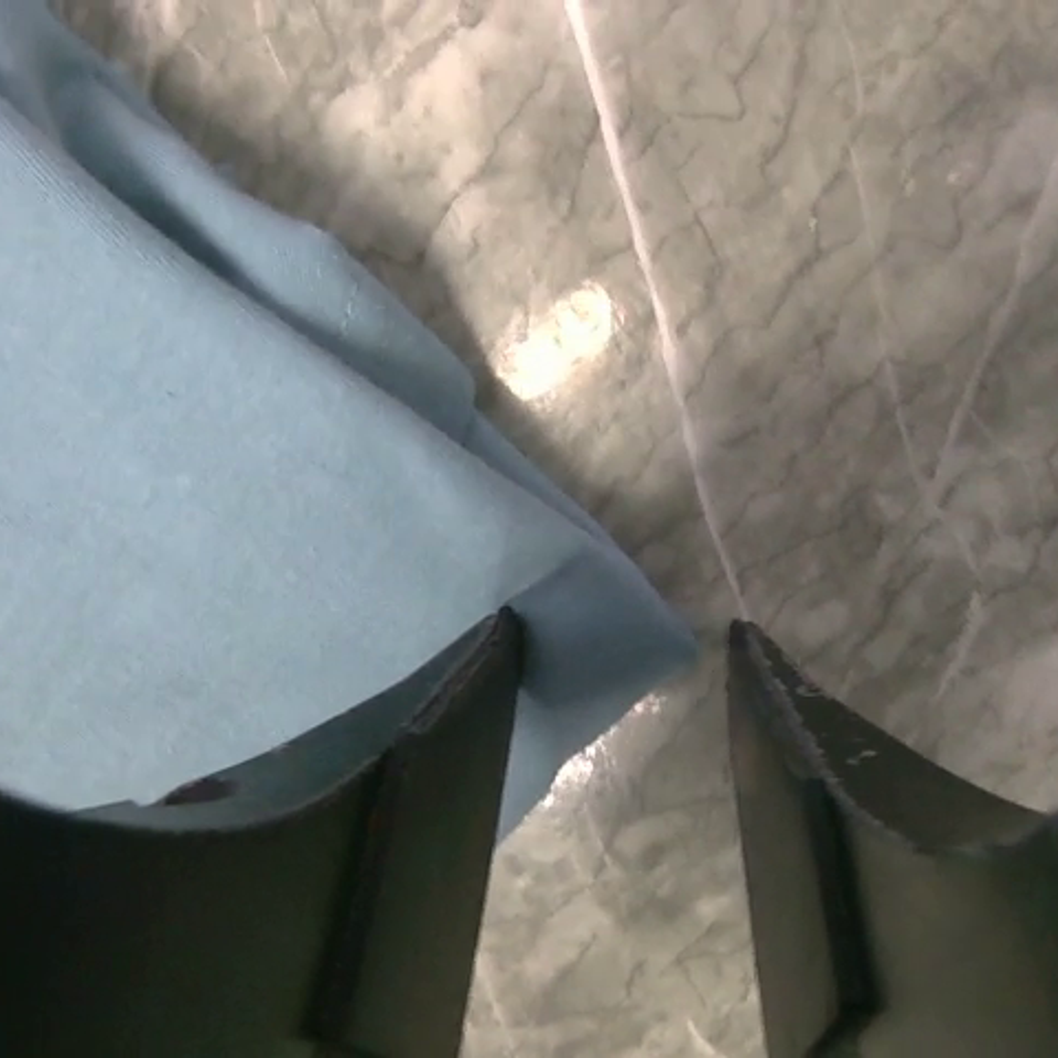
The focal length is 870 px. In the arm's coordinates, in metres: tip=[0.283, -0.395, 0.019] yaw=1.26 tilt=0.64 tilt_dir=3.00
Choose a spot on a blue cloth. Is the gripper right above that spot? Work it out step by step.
Blue cloth: pixel (241, 501)
Spot straight below the gripper: (621, 637)
Gap right in the picture ≈ -0.057 m
Gap up in the picture ≈ 0.025 m
Picture right, in the arm's axes = (cos(yaw), sin(yaw)) = (cos(1.26), sin(1.26)) = (0.306, 0.952)
Picture up, in the arm's axes = (-sin(yaw), cos(yaw)) = (-0.952, 0.306)
Move = gap right × picture right + gap up × picture up = -0.057 × (0.306, 0.952) + 0.025 × (-0.952, 0.306) = (-0.041, -0.047) m
Goal = tip + move = (0.283, -0.395) + (-0.041, -0.047) = (0.242, -0.442) m
Distance to move = √((-0.041)² + (-0.047)²) = 0.062 m
Lined up (within 0.02 m)? 0.062 ≥ 0.02, so no
